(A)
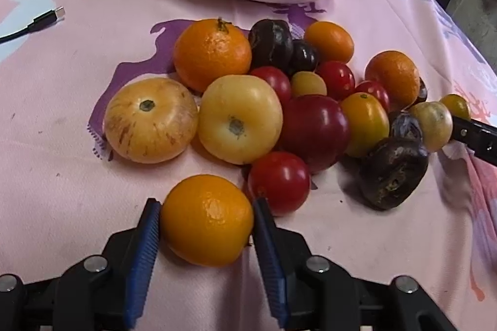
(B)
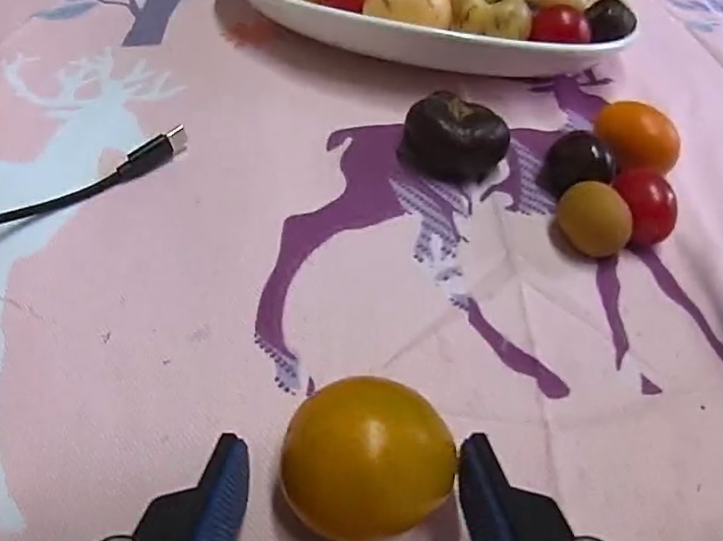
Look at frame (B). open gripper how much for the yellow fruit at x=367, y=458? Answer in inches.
1.5 inches
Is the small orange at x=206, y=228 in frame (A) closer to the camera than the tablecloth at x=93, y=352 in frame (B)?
yep
